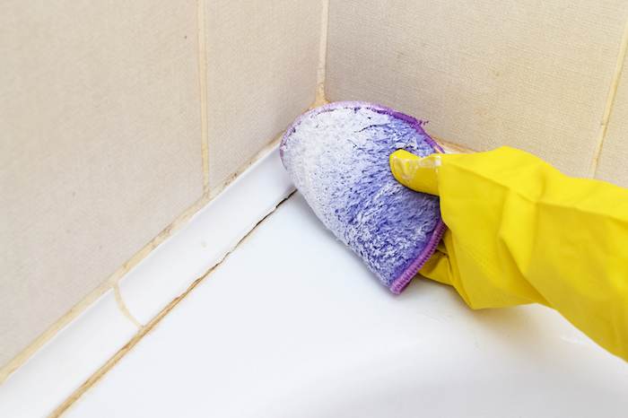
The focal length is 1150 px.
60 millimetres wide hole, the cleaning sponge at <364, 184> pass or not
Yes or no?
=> no
